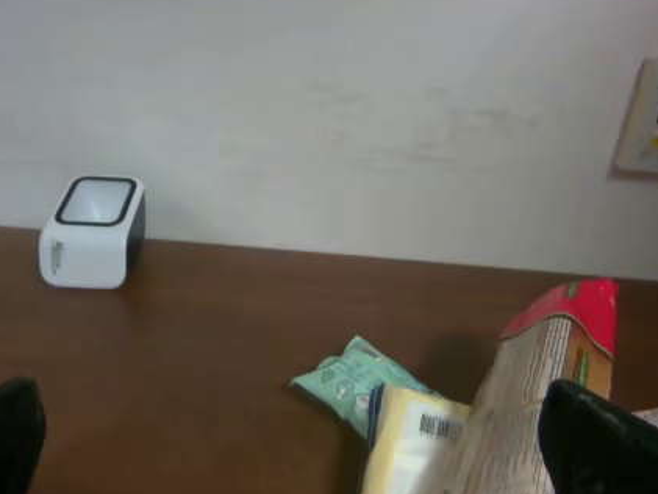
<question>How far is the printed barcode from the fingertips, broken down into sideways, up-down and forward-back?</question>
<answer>right 0.091 meters, down 0.176 meters, forward 0.160 meters</answer>
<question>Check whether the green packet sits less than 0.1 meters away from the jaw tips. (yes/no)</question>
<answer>no</answer>
